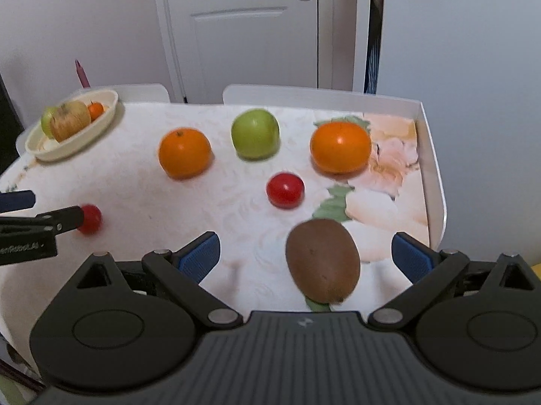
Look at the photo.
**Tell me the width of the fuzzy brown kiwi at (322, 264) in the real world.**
Roughly 0.05 m

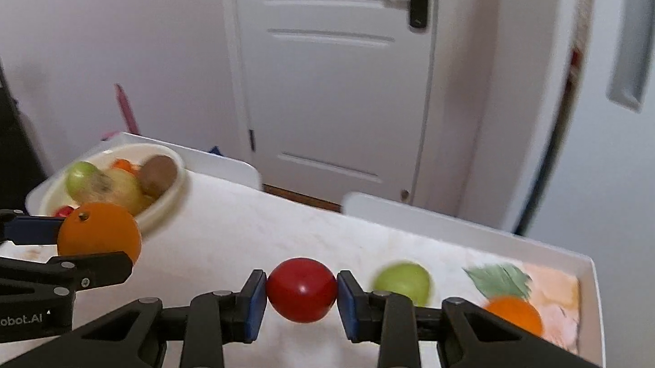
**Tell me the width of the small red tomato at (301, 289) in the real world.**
Roughly 0.03 m

